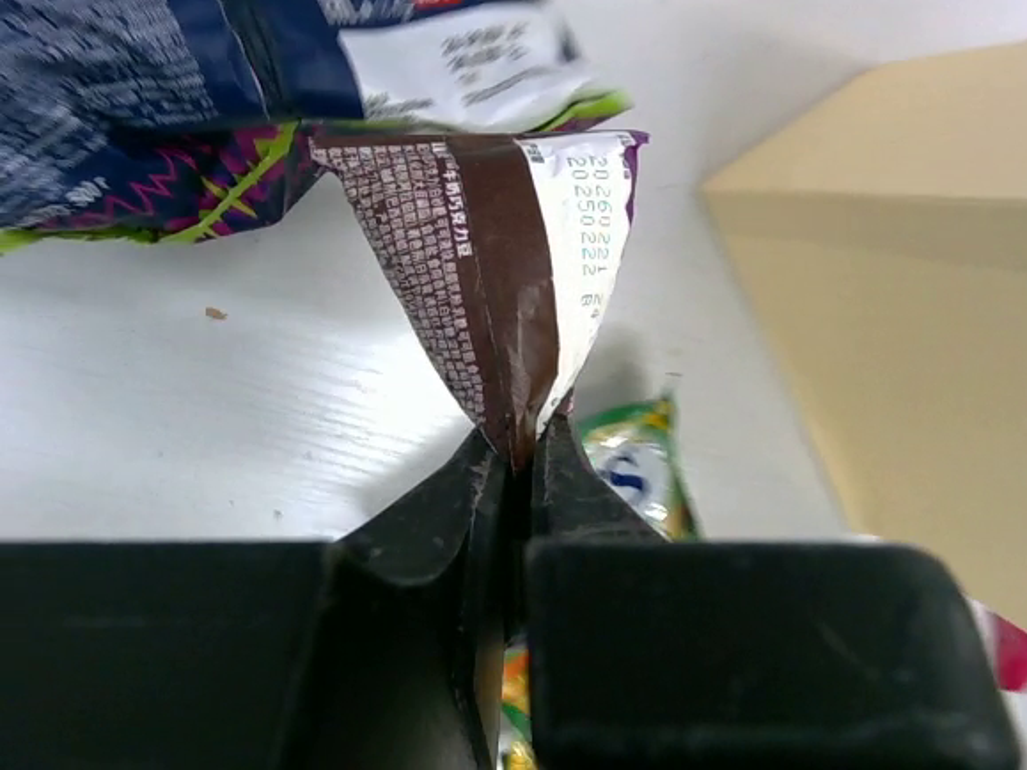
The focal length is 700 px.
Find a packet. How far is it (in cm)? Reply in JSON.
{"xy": [499, 233], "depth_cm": 11.7}
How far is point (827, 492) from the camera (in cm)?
35.9
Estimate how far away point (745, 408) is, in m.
0.331
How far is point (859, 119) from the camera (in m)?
0.270
